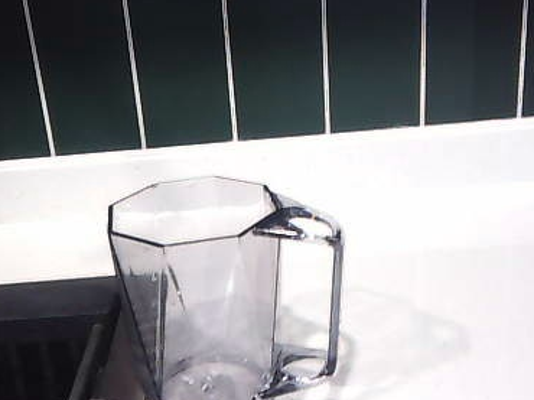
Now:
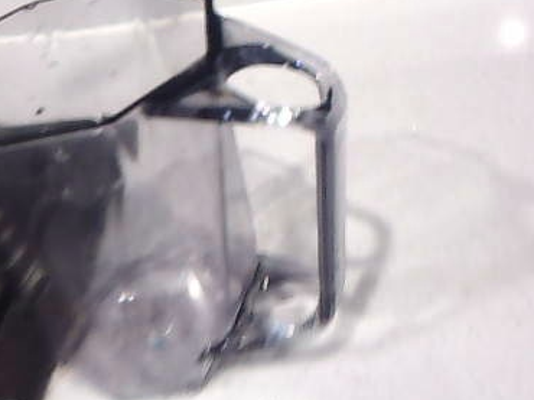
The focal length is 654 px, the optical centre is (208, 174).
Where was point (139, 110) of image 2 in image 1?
[251, 231]
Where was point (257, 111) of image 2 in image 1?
[305, 234]
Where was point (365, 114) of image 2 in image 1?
[325, 276]
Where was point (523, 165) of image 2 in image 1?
[430, 305]
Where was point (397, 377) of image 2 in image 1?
out of view
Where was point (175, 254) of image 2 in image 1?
[249, 321]
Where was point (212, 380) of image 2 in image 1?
out of view
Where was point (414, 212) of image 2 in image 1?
[367, 331]
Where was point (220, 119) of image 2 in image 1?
[288, 237]
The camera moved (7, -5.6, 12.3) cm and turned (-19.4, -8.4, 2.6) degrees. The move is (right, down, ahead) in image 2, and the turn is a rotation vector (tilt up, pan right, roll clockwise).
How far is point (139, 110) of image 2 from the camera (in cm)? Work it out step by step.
Match in image 1: (251, 231)
Lens distortion: small
Without the rotation = (251, 231) rotated by (19.4, 8.4, -2.6) degrees = (350, 0)
Disparity in x = 350 − 139 = 211 px
Pixels from centre = 350 − 208 = 142 px
Depth = (focal length × move right − pixels from centre × move ahead) / disparity = (654 × 7 − 142 × 12.3) / 211 = (4578 − 1746.6) / 211 = 2831.4 / 211 = 13.4 cm
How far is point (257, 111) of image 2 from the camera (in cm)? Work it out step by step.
Match in image 1: (305, 234)
Lens distortion: small
Without the rotation = (305, 234) rotated by (19.4, 8.4, -2.6) degrees = (409, 0)
Disparity in x = 409 − 257 = 152 px
Pixels from centre = 409 − 208 = 201 px
Depth = (focal length × move right − pixels from centre × move ahead) / disparity = (654 × 7 − 201 × 12.3) / 152 = (4578 − 2472.3) / 152 = 2105.7 / 152 = 13.9 cm
